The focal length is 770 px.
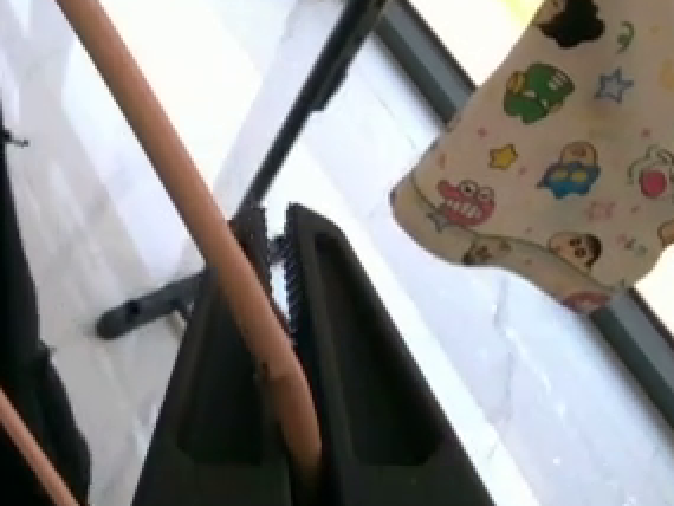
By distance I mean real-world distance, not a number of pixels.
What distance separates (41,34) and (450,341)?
857mm

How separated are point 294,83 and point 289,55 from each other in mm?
67

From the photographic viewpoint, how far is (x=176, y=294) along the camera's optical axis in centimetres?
112.4

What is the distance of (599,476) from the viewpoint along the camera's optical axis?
1.252 meters

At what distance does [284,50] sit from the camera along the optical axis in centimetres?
142.0

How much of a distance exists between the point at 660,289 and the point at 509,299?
263 mm

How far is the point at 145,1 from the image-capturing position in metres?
1.353

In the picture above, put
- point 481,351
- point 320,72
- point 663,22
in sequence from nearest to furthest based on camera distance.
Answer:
point 663,22 → point 320,72 → point 481,351

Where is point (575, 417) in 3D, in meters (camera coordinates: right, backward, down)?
(0.372, -1.289, 0.261)

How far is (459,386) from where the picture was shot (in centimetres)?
123.8

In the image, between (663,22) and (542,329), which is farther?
(542,329)

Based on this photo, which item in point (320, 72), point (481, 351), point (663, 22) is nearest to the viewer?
point (663, 22)

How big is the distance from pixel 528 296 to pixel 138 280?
0.665 metres

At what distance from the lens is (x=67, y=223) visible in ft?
3.679

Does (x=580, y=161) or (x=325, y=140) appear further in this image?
(x=325, y=140)

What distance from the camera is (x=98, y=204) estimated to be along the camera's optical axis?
1.156 metres

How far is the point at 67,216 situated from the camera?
1125 millimetres

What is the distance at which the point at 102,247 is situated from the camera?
1.129m

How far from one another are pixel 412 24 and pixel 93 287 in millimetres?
802

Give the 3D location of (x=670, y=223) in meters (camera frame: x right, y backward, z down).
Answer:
(0.278, -0.700, -0.025)

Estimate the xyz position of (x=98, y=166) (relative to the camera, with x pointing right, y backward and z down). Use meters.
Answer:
(-0.382, -1.181, -0.139)

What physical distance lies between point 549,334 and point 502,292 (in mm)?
103

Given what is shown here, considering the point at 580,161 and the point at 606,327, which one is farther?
the point at 606,327
